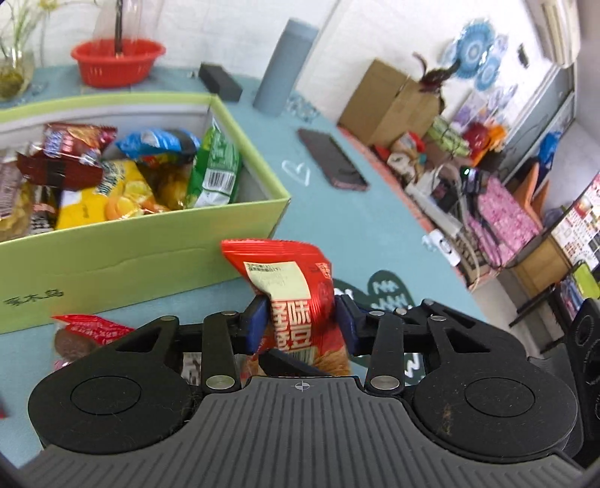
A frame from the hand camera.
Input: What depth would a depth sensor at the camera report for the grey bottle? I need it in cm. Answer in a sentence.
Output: From where the picture was taken, the grey bottle is about 42.2cm away.
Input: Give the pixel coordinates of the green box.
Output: <113, 262>
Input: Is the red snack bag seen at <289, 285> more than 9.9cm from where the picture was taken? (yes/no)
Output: Yes.
